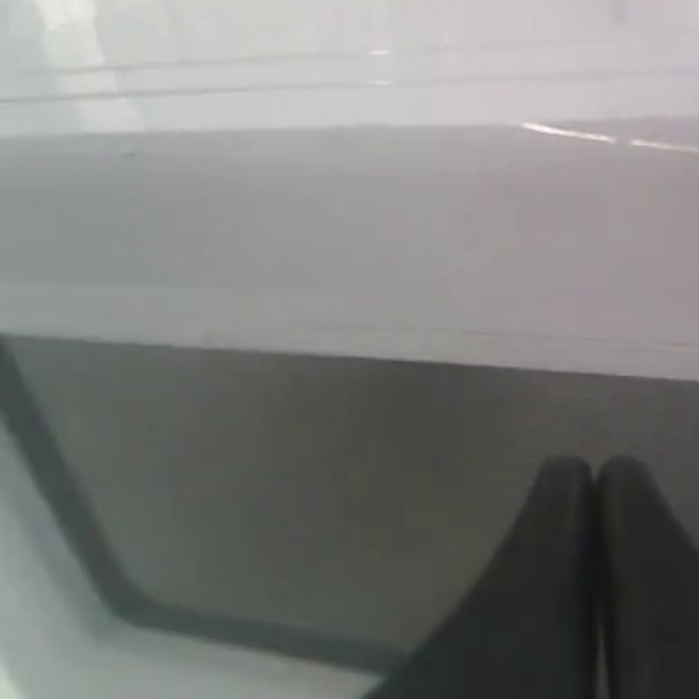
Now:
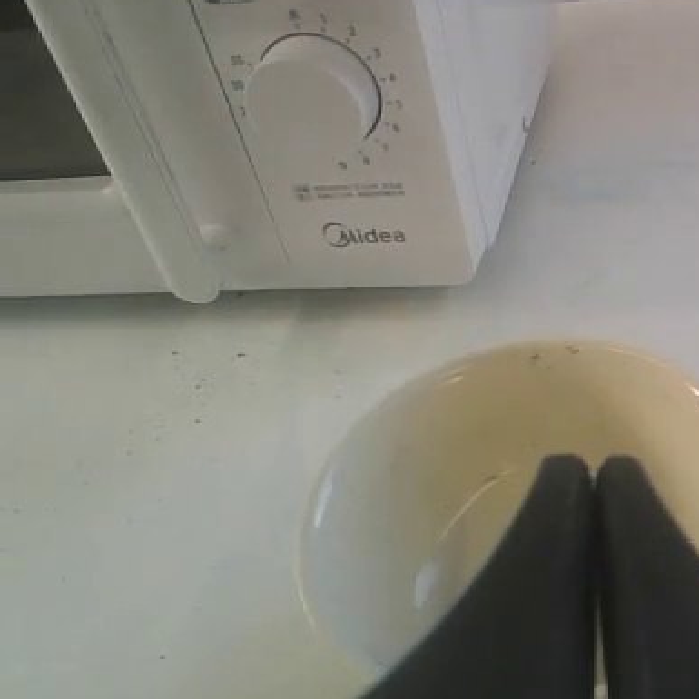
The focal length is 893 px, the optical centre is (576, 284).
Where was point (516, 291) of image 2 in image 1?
out of view
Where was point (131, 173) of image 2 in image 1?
out of view
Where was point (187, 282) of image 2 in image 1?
out of view
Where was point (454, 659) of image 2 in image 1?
on the gripper
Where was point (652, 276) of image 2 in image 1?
out of view
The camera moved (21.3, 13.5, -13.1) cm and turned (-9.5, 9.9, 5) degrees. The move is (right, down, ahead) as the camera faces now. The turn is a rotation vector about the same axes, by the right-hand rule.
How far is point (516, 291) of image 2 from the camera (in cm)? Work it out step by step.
In image 1: out of view, so can't triangulate
Depth ≈ 37.6 cm
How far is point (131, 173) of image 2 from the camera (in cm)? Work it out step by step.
In image 1: out of view, so can't triangulate
Depth ≈ 31.5 cm
